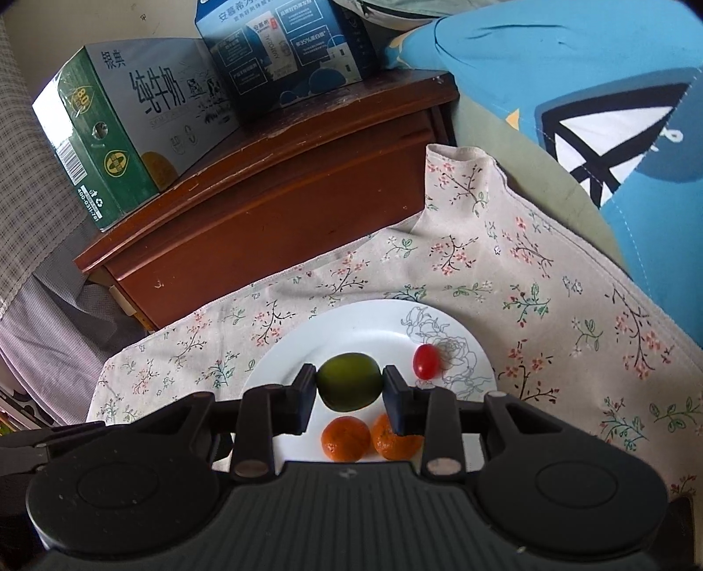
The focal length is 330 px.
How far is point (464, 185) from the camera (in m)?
0.28
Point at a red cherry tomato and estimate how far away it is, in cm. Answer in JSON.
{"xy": [425, 361], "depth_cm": 22.6}
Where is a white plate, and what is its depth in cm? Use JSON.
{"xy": [386, 330], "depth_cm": 27.4}
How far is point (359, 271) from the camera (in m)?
0.36
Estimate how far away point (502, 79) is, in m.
0.17
